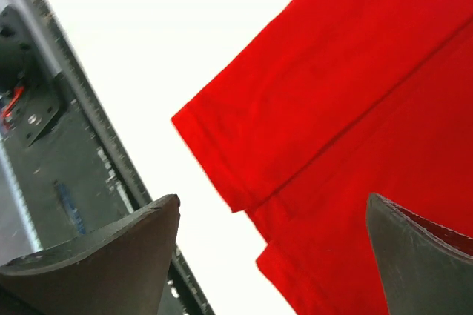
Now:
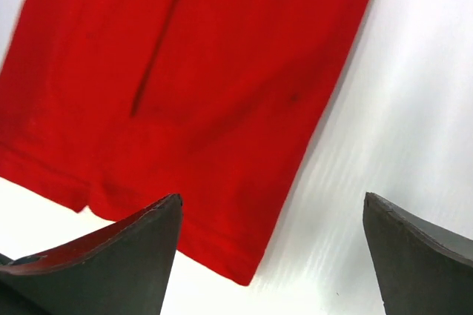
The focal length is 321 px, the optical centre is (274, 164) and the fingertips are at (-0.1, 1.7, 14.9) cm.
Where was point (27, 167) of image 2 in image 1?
[210, 152]
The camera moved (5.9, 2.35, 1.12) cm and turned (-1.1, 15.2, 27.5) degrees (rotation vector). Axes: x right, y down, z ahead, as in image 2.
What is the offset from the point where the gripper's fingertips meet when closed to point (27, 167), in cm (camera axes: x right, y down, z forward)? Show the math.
In image 1: (210, 152)
Lens distortion: small
Without the rotation = (210, 152) rotated by (1.1, -15.2, -27.5) degrees = (118, 200)
Parallax in x = 118 − 27 = 91 px
Pixels from centre = 118 − 274 = -156 px
Depth = (focal length × move right − pixels from centre × move ahead) ÷ parallax = (321 × 5.9 − (-156) × 1.12) ÷ 91 = (1893.9 − (-174.72)) ÷ 91 = 2068.62 ÷ 91 = 22.7 cm
Right of the camera ≈ -17.7 cm
Down from the camera ≈ 0.2 cm
From the fingertips = (right, down, depth) − fingertips = (-17.7, 0.2, 22.7) − (-0.1, 1.7, 14.9) = (-17.6, -1.5, 7.8) cm
Between the fingers? no
